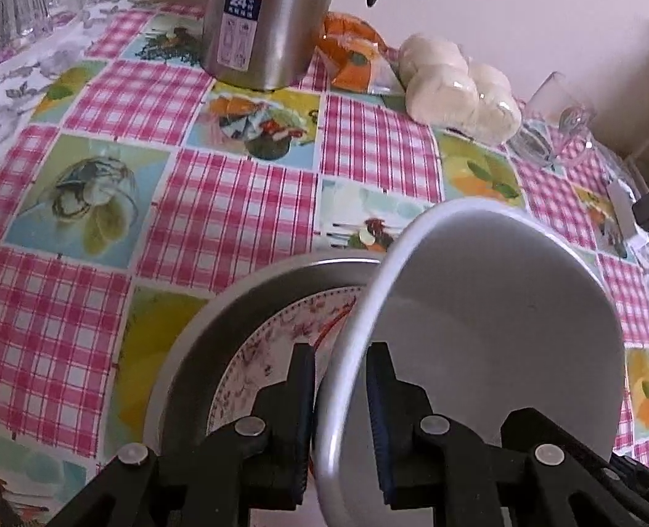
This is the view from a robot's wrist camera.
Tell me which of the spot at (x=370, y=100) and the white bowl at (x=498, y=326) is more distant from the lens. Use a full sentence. Between the spot at (x=370, y=100) and the white bowl at (x=498, y=326), the object deeper in the scene is the spot at (x=370, y=100).
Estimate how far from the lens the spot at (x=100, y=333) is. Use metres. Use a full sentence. In this image, the depth of the spot at (x=100, y=333) is roughly 0.211 m.
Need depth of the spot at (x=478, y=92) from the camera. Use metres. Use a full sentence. Seen from the camera, the spot at (x=478, y=92) lies at a depth of 0.370 m.
